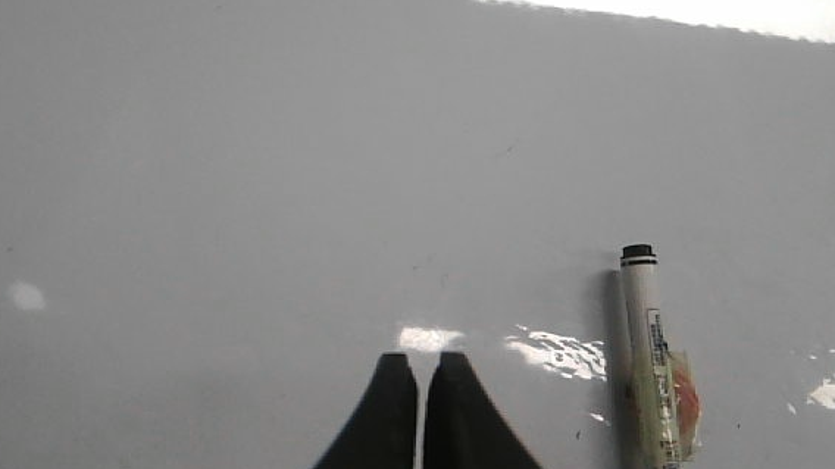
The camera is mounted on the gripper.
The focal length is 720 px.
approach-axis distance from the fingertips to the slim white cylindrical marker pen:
15.7 centimetres
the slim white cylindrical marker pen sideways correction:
9.8 centimetres to the right
